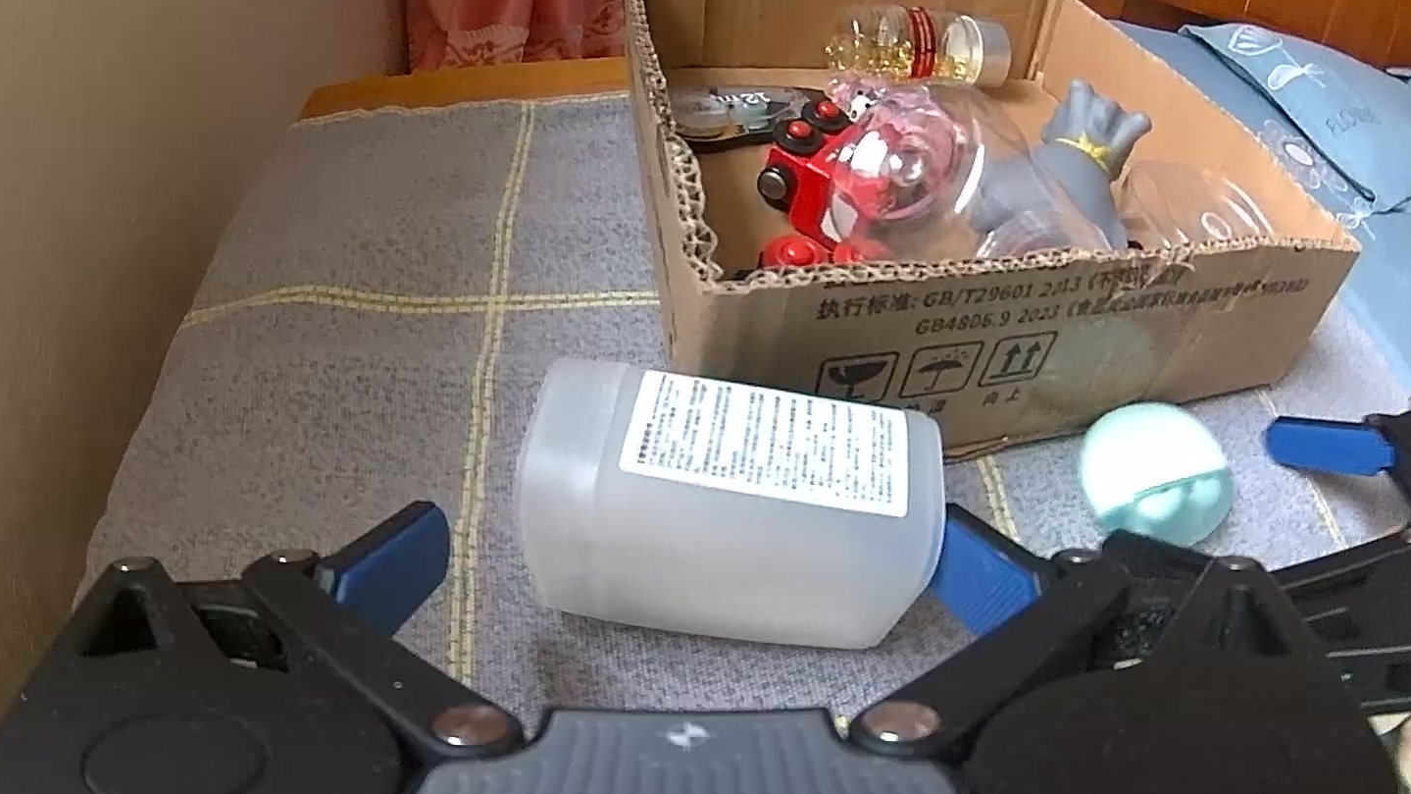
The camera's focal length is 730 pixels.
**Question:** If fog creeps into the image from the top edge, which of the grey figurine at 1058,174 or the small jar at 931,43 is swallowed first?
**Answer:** The small jar

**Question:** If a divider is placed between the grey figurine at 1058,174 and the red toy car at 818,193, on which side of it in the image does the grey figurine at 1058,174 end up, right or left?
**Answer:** Right

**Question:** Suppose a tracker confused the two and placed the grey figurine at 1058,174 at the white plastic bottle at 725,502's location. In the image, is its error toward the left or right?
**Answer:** Left

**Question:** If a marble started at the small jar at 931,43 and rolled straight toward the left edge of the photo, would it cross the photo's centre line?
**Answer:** Yes

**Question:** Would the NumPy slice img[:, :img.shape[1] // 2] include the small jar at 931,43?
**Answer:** No

